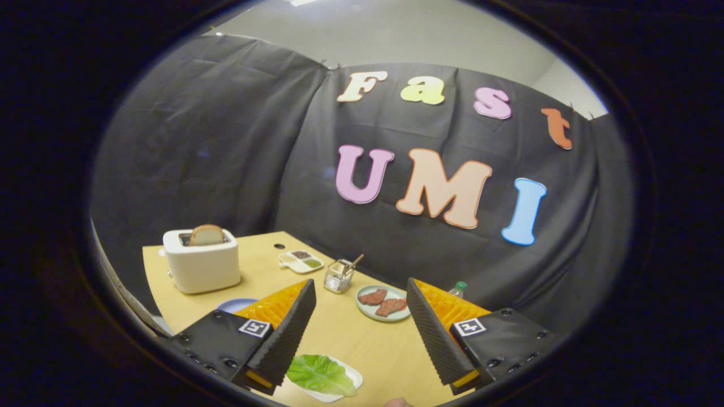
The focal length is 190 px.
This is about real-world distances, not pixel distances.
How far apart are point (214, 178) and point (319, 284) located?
0.793m

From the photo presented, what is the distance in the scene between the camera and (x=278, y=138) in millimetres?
945

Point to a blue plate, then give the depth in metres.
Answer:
[236, 305], 0.326 metres

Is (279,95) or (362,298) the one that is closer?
(362,298)

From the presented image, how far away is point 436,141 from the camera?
71.0 cm

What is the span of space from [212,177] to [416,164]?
998 mm

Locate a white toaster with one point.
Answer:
(202, 265)

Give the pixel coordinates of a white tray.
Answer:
[353,376]

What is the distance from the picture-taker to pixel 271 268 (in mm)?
609

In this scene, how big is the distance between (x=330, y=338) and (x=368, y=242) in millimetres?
550

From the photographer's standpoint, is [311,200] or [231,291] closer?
[231,291]

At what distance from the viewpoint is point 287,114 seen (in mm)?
923

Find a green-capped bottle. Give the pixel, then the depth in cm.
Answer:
[459, 289], 39.8 cm

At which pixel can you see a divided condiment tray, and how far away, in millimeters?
[301,261], 713 millimeters

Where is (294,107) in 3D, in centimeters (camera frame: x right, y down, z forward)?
(-45.7, -75.2, 94.1)

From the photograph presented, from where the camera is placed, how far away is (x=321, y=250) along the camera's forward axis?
3.197 ft

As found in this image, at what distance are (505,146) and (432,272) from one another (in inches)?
28.13

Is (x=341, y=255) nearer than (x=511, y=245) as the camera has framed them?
No

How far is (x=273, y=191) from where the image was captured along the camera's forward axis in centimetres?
103.5

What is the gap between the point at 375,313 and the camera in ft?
1.661

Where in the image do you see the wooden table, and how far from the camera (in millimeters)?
(362,345), 361 millimeters

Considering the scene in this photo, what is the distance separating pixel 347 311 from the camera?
0.504m

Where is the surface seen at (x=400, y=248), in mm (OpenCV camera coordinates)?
(147, 191, 794)
